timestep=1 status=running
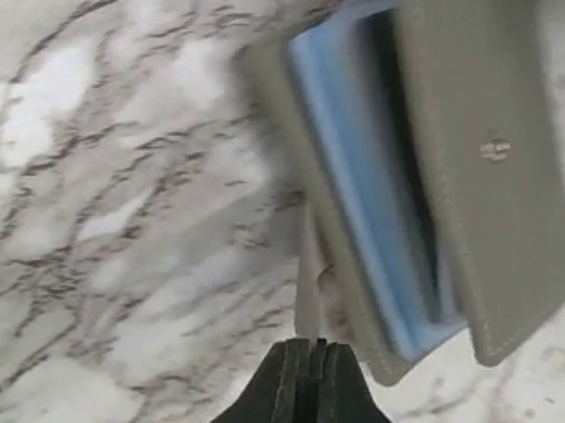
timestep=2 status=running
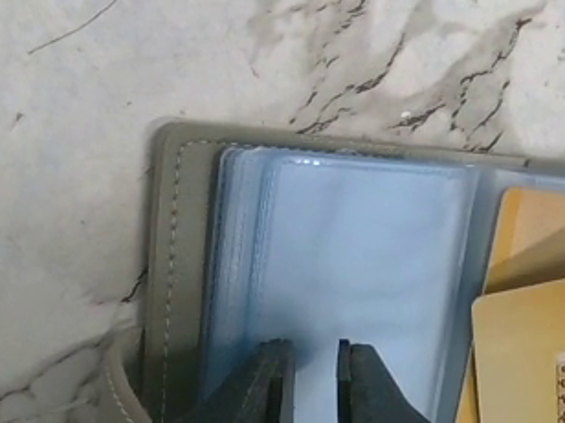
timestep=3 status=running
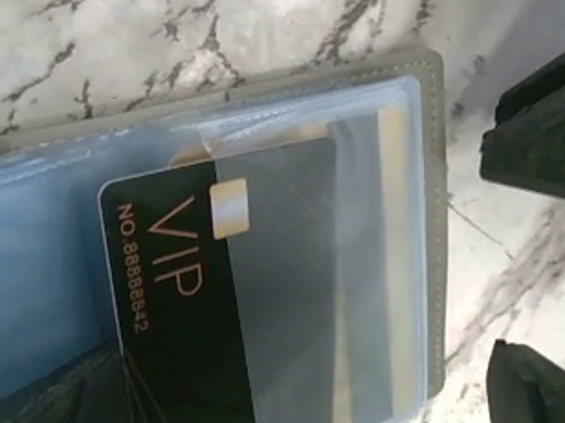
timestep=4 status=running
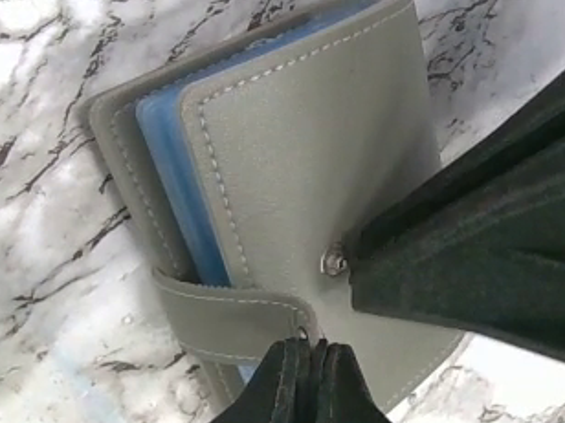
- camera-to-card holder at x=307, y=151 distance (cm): 16
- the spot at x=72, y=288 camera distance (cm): 17
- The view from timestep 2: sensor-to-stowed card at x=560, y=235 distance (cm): 19
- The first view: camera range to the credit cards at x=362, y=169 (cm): 19
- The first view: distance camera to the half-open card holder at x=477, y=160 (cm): 18
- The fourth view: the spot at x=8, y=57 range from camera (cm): 15
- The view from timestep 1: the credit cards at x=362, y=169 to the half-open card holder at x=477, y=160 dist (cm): 3
